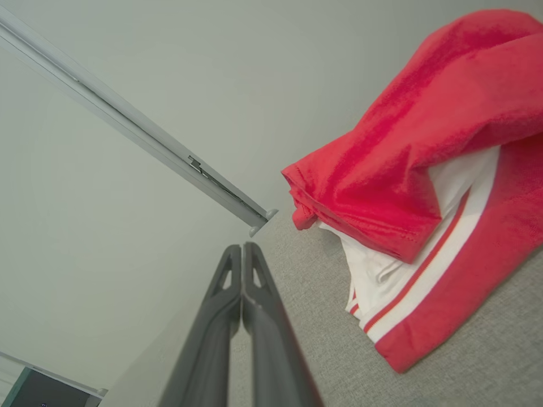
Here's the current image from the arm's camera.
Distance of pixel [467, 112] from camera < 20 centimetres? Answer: Yes
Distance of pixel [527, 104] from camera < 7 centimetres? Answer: No
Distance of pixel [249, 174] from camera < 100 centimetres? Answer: Yes
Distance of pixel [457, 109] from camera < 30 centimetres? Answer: Yes
